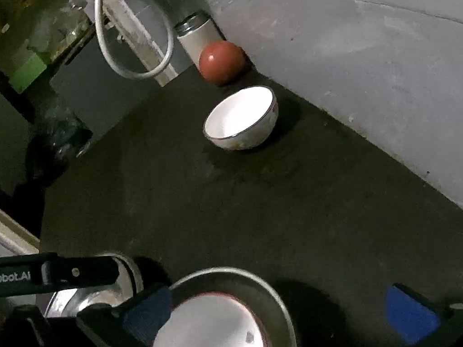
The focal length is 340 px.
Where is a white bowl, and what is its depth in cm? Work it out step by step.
Location: (255, 102)
Opposite edges: (208, 139), (276, 103)
Size in the image = sqrt((276 - 208)**2 + (139 - 103)**2) = 77 px
Real size ~ 8.6 cm
Distance from the camera = focal length * real size / size in the image = 340 * 8.6 / 77 = 38.0 cm
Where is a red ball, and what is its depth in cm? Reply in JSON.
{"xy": [222, 61], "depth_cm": 47.6}
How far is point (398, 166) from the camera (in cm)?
27.7
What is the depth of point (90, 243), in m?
0.42
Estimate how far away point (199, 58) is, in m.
0.54
